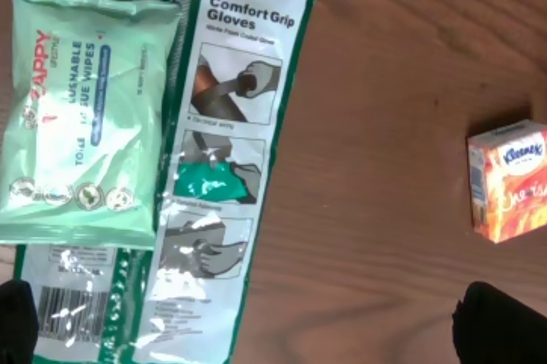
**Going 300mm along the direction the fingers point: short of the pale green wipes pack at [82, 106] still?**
no

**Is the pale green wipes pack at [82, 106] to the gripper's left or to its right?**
left

